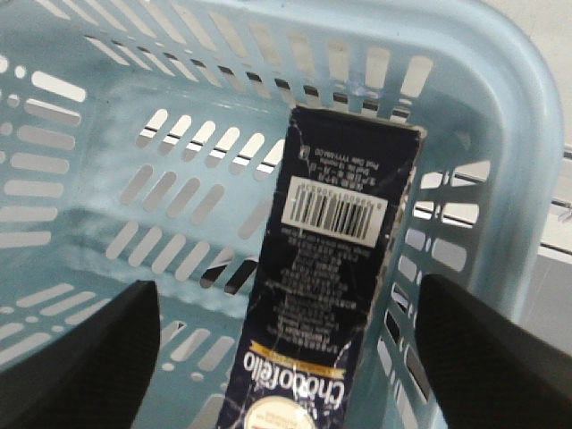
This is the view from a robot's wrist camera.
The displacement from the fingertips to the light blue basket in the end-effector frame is 0.098 metres left, 0.018 metres up and 0.212 metres forward.
